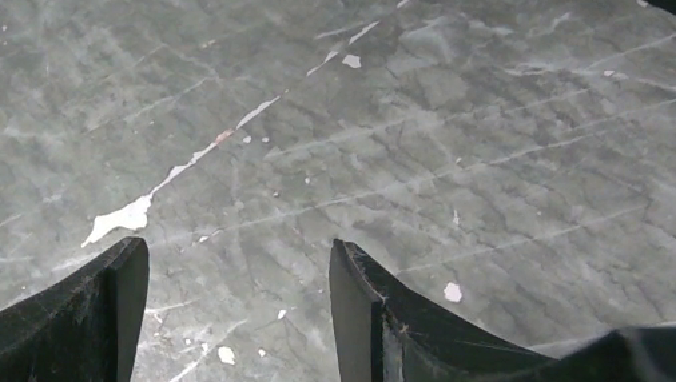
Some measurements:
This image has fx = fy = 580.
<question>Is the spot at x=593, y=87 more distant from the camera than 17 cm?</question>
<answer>yes</answer>
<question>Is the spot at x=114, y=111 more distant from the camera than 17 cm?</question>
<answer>yes</answer>
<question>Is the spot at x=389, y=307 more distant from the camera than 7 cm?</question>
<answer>yes</answer>
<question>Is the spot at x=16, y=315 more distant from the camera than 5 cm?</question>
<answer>yes</answer>
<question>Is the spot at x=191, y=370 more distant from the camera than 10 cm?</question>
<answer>yes</answer>
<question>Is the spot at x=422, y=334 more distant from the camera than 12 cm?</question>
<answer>no</answer>
